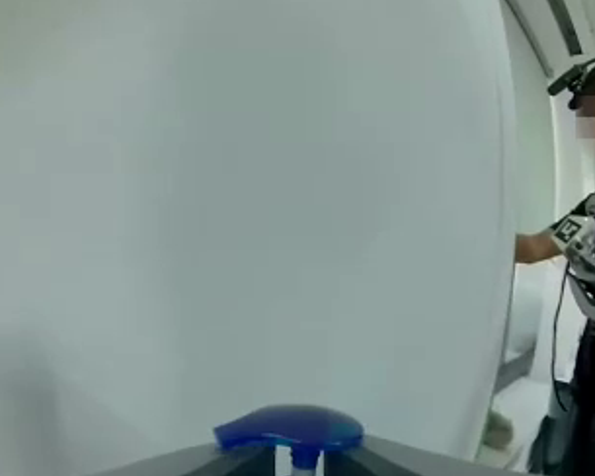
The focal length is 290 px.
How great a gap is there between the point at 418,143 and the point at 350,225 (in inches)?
5.71

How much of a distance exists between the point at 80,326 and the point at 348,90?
27.0 centimetres

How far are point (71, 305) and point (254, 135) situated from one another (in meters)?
0.156

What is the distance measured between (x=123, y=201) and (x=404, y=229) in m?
0.250

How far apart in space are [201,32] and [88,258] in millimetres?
163

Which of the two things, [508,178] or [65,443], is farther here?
[508,178]

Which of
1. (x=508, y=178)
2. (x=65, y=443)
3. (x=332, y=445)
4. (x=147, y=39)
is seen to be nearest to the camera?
(x=332, y=445)

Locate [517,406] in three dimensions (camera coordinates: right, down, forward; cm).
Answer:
(100.5, 71.8, 99.1)

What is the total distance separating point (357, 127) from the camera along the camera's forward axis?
262 millimetres

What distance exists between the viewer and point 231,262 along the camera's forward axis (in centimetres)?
18.9

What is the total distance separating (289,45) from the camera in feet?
0.732

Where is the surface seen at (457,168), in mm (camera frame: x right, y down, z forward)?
(208, -97, 364)

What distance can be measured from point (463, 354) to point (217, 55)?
1.484ft

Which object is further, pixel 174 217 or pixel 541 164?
pixel 541 164

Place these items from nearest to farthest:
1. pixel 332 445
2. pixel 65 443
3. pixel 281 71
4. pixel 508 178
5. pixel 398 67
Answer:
1. pixel 332 445
2. pixel 65 443
3. pixel 281 71
4. pixel 398 67
5. pixel 508 178

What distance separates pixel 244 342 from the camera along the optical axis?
0.190m

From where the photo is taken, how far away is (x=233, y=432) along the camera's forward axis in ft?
0.273

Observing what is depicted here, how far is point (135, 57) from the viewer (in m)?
0.158

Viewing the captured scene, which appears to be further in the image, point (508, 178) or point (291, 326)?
point (508, 178)

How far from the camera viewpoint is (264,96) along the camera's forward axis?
209 mm

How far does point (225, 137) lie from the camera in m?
0.191

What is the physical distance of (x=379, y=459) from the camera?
7.2cm

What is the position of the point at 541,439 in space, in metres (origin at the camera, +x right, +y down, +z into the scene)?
(1.065, 0.817, 0.848)
